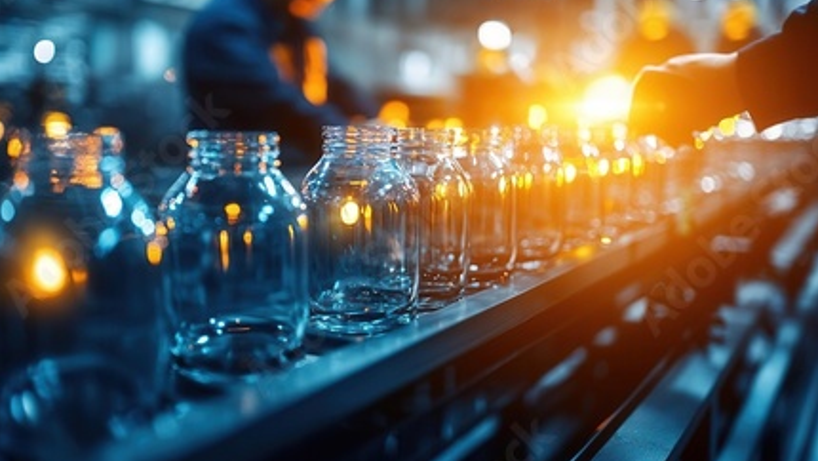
Q1. I'd like the real length of the jar neck near (67, 162), please. Reply in plain English.
A1. Roughly 48 millimeters.

Q2. Longest side of the jar mouth near (234, 138) — how long? Reply in plain English.
A2. About 45 millimeters.

Q3. The glass jar near (69, 305) to the jar neck near (67, 162), how far? Reply in plain English.
A3. Roughly 66 millimeters in a straight line.

